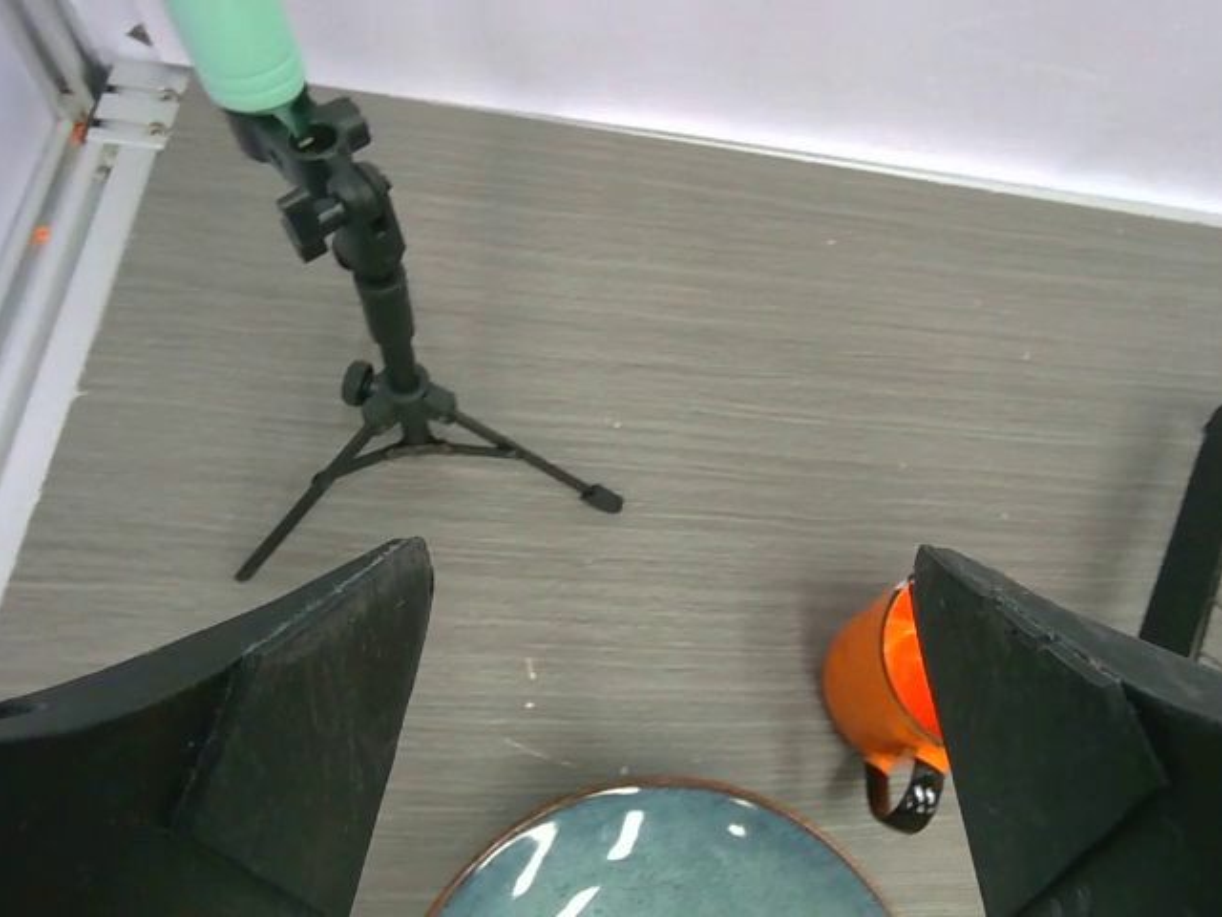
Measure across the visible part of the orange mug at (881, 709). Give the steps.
Physical size ≈ 9.7 cm
Edge pixels: (861, 612), (907, 831)
Apparent size = √((907 − 861)² + (831 − 612)²) = 224 px
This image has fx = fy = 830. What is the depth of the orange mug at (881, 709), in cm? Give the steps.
Distance from the camera = focal length × physical size / apparent size = 830 × 9.7 / 224 = 35.9 cm
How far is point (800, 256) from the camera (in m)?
0.555
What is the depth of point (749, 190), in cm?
57.1
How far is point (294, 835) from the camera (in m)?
0.097
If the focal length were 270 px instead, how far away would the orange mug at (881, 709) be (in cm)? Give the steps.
Distance from the camera = focal length × physical size / apparent size = 270 × 9.7 / 224 = 11.7 cm
